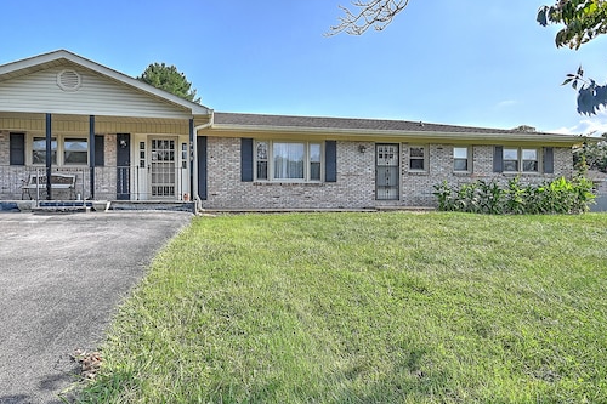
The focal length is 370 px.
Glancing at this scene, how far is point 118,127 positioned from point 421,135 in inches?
399

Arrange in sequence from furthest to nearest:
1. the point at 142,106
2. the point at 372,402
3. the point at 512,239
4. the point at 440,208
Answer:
the point at 440,208 → the point at 142,106 → the point at 512,239 → the point at 372,402

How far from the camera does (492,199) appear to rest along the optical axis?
11.8 meters

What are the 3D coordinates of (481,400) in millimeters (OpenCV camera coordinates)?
(972, 1099, 2116)

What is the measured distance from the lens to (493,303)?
11.6 feet

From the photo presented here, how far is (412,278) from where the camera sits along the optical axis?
4145mm

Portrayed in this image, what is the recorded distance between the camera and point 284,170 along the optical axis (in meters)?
12.9

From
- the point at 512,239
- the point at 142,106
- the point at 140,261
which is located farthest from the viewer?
the point at 142,106

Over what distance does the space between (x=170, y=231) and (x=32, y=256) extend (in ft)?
7.78

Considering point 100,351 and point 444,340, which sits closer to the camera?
point 100,351

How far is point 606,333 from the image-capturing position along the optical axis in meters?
3.04

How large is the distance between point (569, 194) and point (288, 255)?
1105cm

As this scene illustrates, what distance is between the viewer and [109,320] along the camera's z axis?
2.76 metres

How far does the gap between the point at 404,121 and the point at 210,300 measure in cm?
1547

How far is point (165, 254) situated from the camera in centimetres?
485

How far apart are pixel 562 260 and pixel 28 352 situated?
19.4 ft

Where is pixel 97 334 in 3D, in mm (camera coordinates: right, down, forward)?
(-1496, 961, 2547)

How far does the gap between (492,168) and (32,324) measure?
15.0 metres

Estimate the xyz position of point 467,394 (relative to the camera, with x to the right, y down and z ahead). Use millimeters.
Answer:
(923, 1094, 2167)

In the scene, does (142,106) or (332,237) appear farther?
(142,106)

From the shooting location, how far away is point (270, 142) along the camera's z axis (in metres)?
12.6

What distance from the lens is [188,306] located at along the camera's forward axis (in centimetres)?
312

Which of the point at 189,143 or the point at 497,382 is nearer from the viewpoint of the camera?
the point at 497,382
